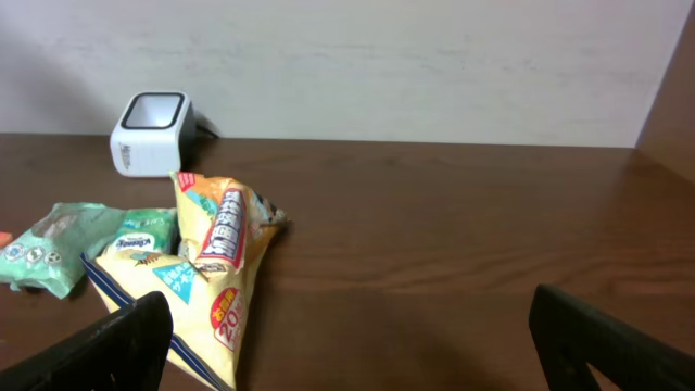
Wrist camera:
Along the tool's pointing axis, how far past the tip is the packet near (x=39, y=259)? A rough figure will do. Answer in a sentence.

The fingertips would draw even with the packet near (x=39, y=259) after a forward move of 17 cm.

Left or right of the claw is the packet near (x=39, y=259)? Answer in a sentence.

Horizontally, the packet near (x=39, y=259) is offset from the gripper to the left.

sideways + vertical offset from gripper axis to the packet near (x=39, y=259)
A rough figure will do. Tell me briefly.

You'd move 25 cm left and 10 cm down.

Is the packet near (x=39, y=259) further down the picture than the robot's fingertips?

No.

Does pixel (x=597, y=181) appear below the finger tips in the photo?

No.

